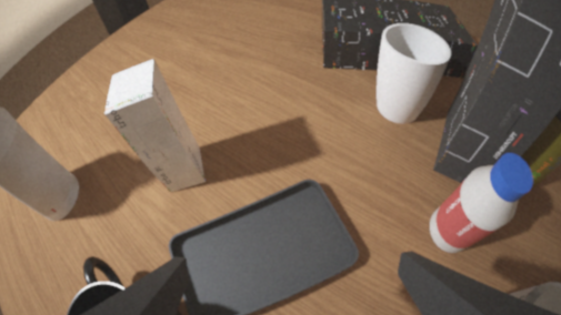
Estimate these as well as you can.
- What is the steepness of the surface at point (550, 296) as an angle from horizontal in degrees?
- 1°
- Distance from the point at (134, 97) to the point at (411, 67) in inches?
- 9 inches
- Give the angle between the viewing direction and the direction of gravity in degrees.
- 33°
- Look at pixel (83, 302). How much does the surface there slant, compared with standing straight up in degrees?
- 2°
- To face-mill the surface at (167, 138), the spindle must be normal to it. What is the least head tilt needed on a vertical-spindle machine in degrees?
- 90°
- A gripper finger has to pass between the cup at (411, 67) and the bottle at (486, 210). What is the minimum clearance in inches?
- 4 inches
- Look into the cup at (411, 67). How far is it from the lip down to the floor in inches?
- 3 inches
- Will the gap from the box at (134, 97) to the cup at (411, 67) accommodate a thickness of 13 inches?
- no
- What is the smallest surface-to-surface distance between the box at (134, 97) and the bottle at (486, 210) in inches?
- 9 inches
